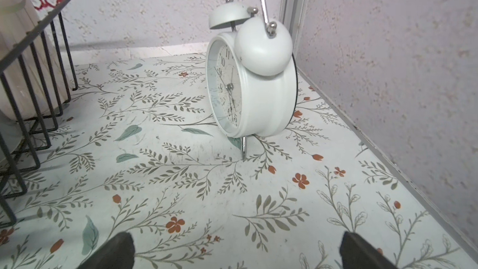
finger-to-clock @ <250, 61> gap	12.4 cm
